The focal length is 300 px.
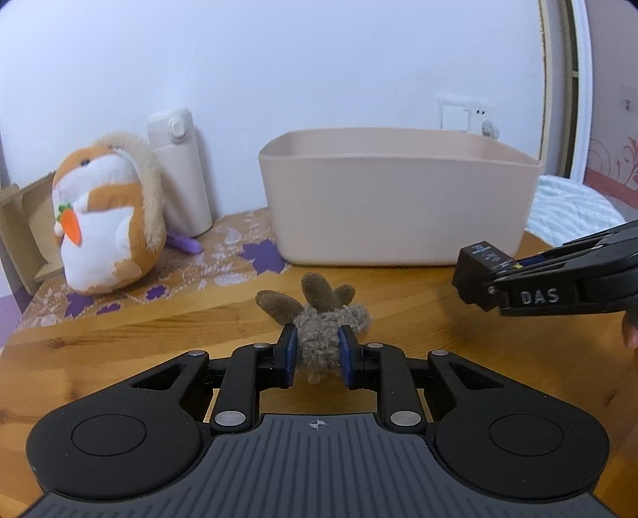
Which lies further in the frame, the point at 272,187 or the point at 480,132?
the point at 480,132

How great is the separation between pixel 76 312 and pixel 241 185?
305 mm

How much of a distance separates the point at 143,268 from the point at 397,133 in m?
0.375

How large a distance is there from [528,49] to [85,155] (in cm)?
88.5

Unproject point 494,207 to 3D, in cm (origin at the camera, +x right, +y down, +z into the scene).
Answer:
(16.5, -5.1, 24.1)

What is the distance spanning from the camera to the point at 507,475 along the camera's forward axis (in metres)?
0.037

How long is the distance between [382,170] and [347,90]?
0.888 feet

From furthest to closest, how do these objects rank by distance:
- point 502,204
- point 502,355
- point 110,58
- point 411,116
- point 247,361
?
point 411,116 → point 110,58 → point 502,204 → point 502,355 → point 247,361

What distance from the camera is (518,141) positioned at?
0.563 meters

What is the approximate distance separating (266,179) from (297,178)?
3.3 centimetres

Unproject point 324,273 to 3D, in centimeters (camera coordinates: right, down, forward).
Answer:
(0.6, 1.2, 30.0)

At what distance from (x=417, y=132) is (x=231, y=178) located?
0.945ft

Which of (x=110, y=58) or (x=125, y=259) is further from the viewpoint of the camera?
(x=110, y=58)

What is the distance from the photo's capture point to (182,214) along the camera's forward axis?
369mm

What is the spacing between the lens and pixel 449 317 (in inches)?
9.17

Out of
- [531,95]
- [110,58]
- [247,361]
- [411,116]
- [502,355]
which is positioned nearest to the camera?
[247,361]

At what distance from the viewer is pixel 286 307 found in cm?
15.8

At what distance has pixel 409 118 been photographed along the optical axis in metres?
0.467

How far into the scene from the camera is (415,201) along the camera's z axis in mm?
245

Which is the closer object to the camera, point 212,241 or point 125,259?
point 125,259

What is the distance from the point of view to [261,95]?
1.260ft

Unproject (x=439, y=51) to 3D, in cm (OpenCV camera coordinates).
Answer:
(22.2, -38.4, 41.2)

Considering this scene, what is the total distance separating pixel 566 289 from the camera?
95 mm
